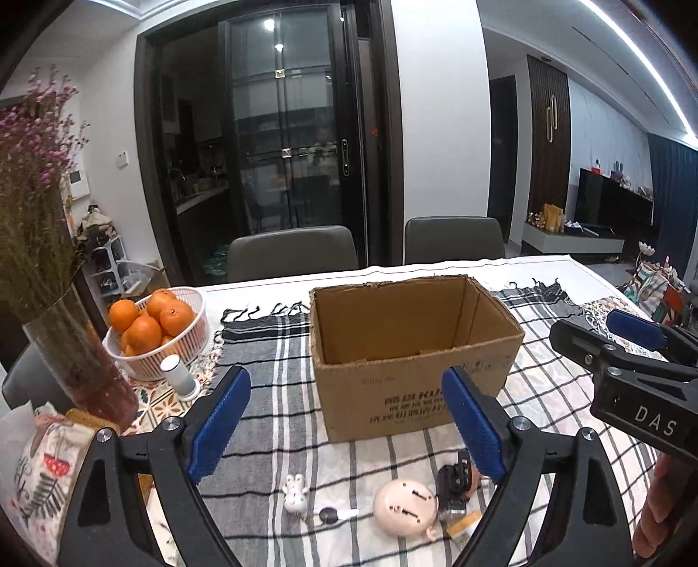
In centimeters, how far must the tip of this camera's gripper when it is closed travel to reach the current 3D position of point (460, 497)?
23.0

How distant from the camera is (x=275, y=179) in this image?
143.3 cm

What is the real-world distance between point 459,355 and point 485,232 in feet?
2.348

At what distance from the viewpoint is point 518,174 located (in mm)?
2317

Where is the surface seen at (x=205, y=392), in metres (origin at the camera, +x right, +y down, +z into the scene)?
(-0.234, 0.160, 0.384)

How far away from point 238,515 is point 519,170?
3.343 metres

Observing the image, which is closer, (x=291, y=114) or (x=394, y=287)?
(x=394, y=287)

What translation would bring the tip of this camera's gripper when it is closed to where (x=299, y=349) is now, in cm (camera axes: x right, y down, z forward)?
(-8.4, 6.1, 34.8)

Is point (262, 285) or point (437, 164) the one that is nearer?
point (262, 285)

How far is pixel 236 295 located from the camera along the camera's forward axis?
0.661m

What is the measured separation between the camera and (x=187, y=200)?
6.815 ft

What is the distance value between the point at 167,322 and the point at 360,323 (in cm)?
34.0

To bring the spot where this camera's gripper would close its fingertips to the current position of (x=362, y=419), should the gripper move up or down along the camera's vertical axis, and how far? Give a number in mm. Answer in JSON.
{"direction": "down", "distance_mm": 104}

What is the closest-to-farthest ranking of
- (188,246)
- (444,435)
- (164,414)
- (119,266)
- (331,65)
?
(444,435) < (164,414) < (331,65) < (119,266) < (188,246)

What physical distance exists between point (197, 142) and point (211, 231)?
160.5 centimetres

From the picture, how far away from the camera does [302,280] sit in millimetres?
707

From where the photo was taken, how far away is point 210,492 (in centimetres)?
23.8

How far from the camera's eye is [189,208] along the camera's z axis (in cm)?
174.7

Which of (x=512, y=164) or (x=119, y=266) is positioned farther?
(x=512, y=164)

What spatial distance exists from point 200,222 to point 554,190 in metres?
3.610

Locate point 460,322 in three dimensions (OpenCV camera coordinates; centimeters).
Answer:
(18.4, 4.2, 40.2)

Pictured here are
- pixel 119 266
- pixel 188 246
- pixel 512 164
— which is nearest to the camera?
pixel 119 266

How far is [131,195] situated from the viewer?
120.9 centimetres

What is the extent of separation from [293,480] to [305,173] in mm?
1516

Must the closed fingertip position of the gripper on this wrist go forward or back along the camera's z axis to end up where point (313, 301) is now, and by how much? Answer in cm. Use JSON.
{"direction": "forward", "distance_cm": 20.9}

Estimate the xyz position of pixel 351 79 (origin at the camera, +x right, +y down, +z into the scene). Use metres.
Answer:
(0.035, -1.236, 1.156)

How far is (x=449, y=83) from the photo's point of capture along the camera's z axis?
108.6 cm
